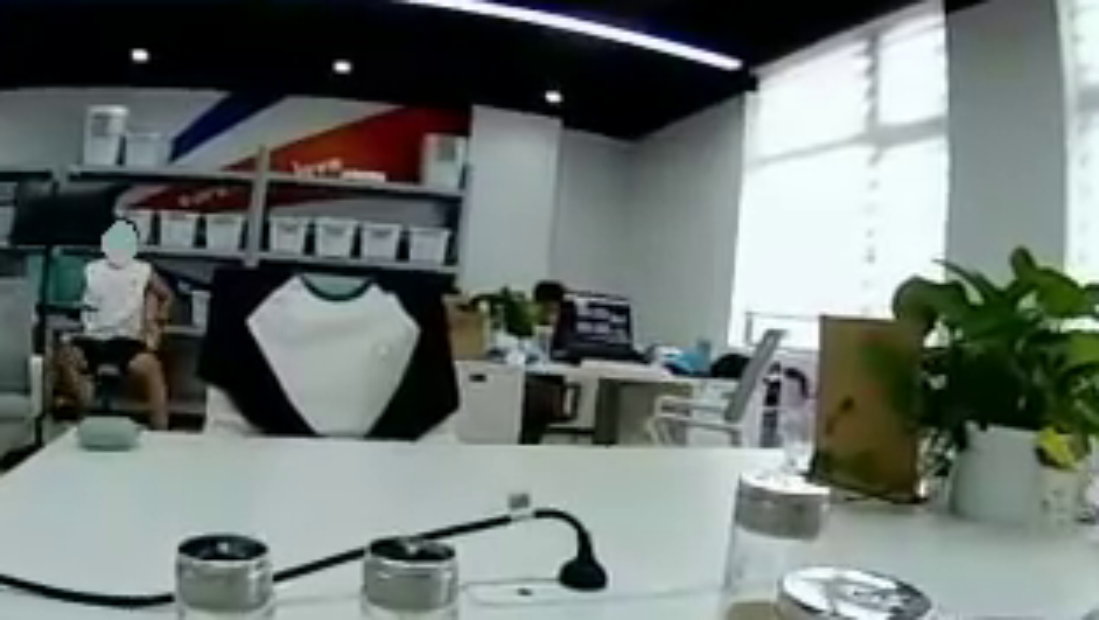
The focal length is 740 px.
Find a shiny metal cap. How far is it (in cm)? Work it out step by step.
Pixel: (407, 572)
Edge pixels: (365, 574), (456, 574)
Span in pixels = 456 − 365 = 91 px
Physical span ≈ 4.0 cm
Depth = focal length × physical span / span in pixels = 740 × 4.0 / 91 = 32.5 cm
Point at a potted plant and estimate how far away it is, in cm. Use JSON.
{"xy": [1023, 355], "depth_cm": 76.9}
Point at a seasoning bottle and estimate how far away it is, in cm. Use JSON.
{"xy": [222, 583], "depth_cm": 28.1}
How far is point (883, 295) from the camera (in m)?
3.087
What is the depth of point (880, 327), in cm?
95.4
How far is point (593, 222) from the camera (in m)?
5.399
